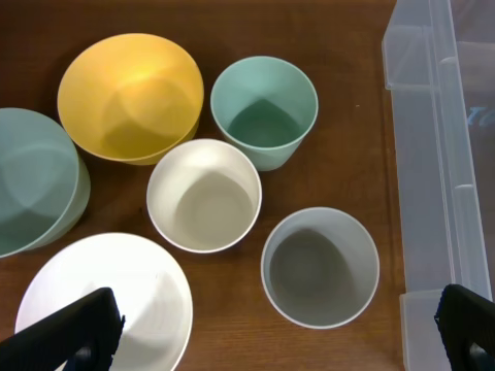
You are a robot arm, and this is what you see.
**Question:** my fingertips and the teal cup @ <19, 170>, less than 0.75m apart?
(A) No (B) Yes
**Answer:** (B) Yes

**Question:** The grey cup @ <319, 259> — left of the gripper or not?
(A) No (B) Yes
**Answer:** (A) No

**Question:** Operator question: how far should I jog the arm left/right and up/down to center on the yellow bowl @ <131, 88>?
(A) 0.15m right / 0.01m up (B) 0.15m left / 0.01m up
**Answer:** (B) 0.15m left / 0.01m up

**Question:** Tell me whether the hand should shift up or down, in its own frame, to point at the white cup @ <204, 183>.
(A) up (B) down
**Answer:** (B) down

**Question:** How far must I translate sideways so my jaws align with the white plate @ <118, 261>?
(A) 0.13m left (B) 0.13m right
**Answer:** (A) 0.13m left

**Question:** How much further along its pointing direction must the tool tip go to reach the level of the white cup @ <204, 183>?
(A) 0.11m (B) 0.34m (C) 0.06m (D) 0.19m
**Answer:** (D) 0.19m

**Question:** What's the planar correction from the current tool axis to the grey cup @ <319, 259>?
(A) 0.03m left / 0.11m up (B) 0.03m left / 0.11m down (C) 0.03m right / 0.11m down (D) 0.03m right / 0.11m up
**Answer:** (C) 0.03m right / 0.11m down

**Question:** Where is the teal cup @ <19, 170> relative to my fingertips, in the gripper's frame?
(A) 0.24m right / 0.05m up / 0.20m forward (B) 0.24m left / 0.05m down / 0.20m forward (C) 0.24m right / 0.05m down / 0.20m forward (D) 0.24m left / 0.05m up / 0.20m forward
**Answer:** (B) 0.24m left / 0.05m down / 0.20m forward

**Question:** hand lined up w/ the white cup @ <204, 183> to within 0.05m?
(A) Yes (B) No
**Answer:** (B) No

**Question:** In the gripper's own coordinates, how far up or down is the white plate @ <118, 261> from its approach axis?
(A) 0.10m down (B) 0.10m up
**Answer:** (A) 0.10m down

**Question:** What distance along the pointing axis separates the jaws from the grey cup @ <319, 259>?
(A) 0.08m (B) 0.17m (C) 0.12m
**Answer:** (B) 0.17m

